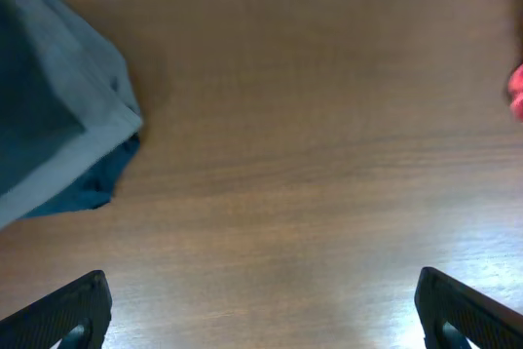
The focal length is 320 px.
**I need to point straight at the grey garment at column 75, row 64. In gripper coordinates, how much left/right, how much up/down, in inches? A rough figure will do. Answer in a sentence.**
The gripper should go 9 inches left and 1 inch up.

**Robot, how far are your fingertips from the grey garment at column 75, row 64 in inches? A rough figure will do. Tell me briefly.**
Looks like 15 inches.

